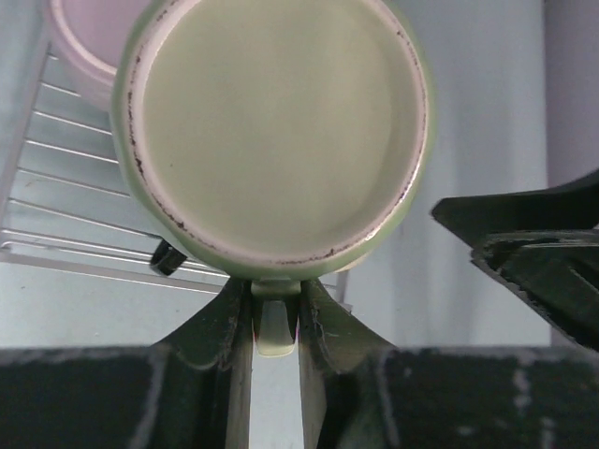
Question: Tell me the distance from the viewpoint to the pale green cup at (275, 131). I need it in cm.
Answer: 9.4 cm.

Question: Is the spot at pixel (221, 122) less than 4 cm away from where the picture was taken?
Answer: No.

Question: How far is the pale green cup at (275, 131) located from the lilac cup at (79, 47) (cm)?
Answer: 21.5 cm.

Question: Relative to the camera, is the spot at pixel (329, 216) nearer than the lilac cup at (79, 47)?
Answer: Yes.

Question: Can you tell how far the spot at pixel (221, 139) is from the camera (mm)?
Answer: 93 mm.

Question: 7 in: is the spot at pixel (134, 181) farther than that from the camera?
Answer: No.

